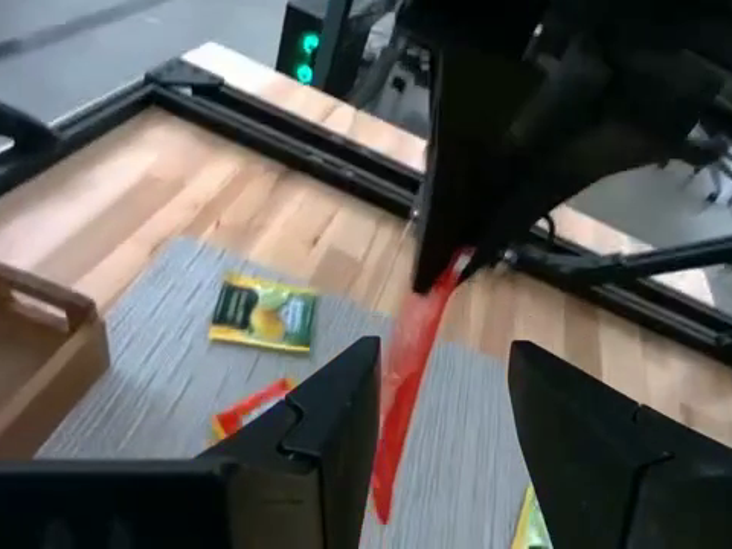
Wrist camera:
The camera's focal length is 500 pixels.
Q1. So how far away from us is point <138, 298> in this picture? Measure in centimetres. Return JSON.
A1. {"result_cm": 38.6}

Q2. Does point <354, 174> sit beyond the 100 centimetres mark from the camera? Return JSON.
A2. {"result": false}

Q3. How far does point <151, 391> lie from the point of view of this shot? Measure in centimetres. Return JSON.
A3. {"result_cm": 33.9}

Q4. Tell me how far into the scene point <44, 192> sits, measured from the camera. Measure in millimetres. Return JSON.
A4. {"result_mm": 430}

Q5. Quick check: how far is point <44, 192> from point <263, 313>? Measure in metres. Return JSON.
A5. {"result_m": 0.209}

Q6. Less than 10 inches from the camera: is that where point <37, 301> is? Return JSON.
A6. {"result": false}

